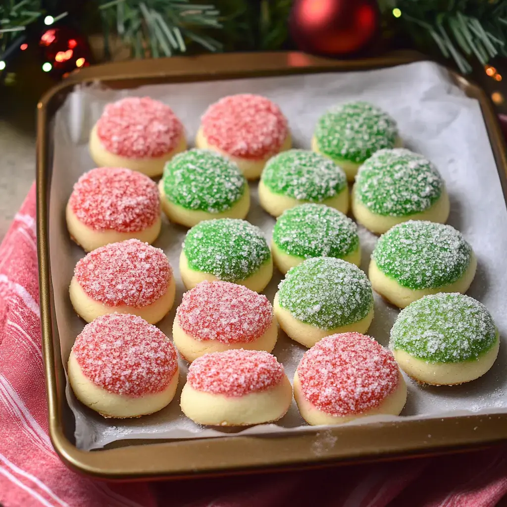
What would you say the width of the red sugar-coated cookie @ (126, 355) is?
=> 4.3 cm.
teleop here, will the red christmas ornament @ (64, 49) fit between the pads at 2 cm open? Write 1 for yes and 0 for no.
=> 0
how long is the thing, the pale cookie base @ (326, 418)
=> 4.3 cm.
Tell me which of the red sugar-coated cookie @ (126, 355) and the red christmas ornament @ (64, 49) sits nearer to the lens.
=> The red sugar-coated cookie.
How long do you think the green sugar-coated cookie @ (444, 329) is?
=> 4.5 cm.
